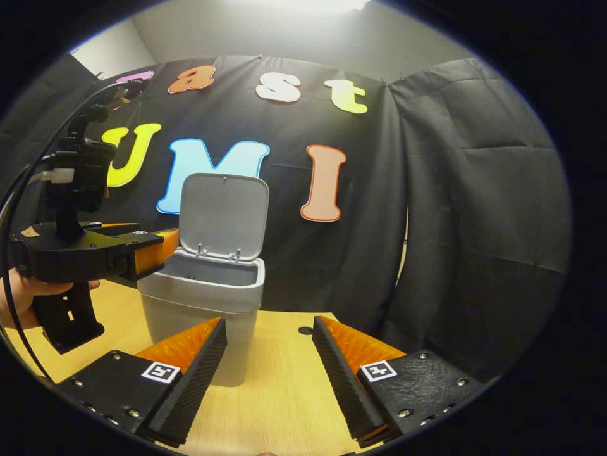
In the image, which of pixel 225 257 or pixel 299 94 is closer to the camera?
pixel 225 257

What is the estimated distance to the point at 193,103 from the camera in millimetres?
549

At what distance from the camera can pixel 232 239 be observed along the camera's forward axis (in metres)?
0.413

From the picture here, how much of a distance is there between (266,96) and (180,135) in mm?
371

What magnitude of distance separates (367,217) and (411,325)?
19.80 inches

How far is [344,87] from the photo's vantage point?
2.285ft

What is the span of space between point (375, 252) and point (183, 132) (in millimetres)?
866

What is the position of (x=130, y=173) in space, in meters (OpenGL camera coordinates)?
(-0.592, 0.228, -0.487)

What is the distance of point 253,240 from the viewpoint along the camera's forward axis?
41.8cm

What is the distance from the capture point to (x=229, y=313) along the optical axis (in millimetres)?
236

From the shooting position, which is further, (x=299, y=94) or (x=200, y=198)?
(x=299, y=94)

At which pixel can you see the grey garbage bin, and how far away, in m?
(204,303), 0.226 m

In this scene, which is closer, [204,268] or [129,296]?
[204,268]

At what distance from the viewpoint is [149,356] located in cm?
6.0

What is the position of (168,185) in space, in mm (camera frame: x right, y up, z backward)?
(-426, 162, -528)

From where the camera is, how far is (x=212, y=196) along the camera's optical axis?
1.255 ft

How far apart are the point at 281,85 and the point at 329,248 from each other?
2.566 ft

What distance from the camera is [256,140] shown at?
60.4cm
